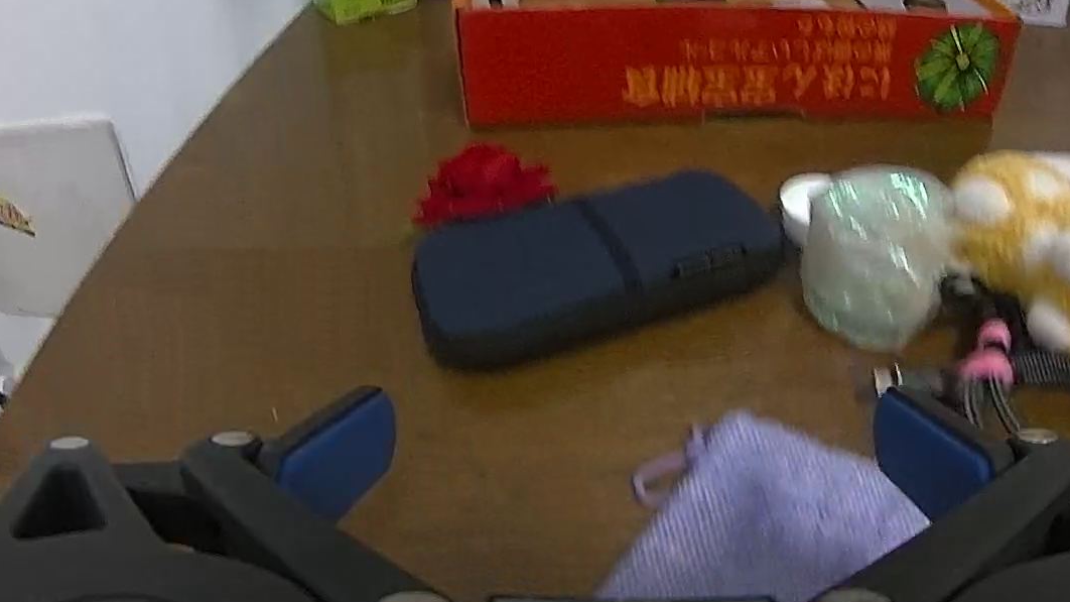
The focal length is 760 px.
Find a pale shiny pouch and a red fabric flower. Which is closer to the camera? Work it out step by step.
Pale shiny pouch: at (873, 257), depth ≈ 25.0 cm
Red fabric flower: at (485, 187), depth ≈ 30.0 cm
Compare the depths: 25.0 < 30.0
Answer: pale shiny pouch
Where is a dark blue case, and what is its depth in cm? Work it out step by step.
Pixel: (595, 267)
Edges: (417, 310), (778, 222)
Span in the image = √((778 - 417)² + (310 - 222)²) = 372 px
Physical span ≈ 13.9 cm
Distance from the camera = focal length · physical span / span in the image = 760 · 13.9 / 372 = 28.4 cm
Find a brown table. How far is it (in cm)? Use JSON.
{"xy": [258, 182], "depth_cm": 36.5}
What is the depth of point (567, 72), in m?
0.391
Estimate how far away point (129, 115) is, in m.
0.768
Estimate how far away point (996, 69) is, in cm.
41.5
